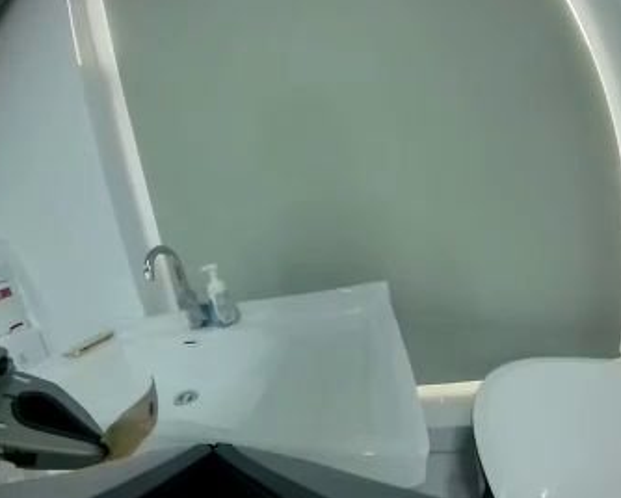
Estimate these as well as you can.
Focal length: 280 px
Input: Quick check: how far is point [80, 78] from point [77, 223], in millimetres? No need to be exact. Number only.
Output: 554
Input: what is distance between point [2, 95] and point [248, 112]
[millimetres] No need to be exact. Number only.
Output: 1399
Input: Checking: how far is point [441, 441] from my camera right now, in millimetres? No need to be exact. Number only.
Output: 689
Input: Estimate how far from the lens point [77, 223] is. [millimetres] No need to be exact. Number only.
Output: 847
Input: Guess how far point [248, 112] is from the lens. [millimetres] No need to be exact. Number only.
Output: 849
